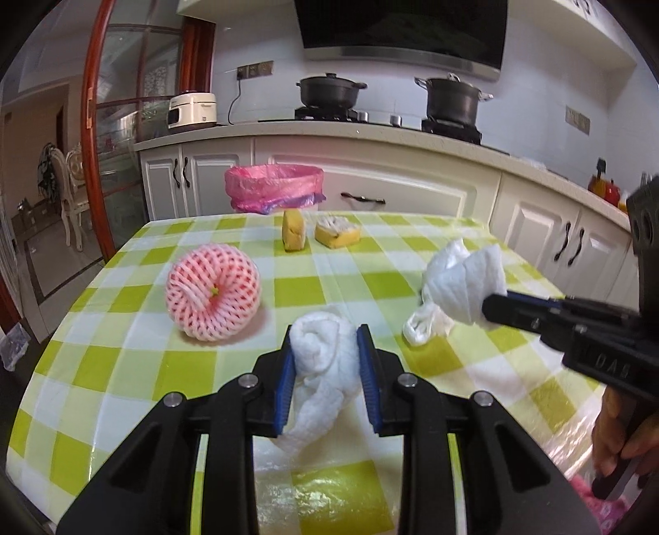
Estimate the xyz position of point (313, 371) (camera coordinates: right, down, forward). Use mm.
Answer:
(-6, 42, 100)

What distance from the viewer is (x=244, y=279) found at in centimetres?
21.0

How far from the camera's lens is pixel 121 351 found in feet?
0.612

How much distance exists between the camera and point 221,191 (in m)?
0.864

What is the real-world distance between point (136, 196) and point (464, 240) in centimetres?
161.2

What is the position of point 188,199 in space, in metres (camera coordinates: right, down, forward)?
(-0.596, -0.307, 0.940)

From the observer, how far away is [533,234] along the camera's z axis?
546mm

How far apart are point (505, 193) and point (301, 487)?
2.392 feet

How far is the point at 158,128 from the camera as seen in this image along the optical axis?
3.679ft

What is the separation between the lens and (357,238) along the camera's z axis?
1.357ft

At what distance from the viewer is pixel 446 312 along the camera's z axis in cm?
15.4

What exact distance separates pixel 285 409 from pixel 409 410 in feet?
0.136

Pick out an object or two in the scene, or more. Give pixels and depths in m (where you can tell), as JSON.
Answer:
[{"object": "pink liner", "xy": [274, 187], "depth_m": 0.510}, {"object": "pink foam fruit net", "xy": [212, 292]}, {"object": "crumpled white tissue", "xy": [323, 350], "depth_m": 0.103}]

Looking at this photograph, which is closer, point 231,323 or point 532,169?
point 231,323

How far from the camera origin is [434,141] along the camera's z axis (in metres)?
0.525

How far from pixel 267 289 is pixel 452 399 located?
0.254 metres

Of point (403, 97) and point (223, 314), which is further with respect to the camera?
point (403, 97)

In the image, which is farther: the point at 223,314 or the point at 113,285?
the point at 113,285
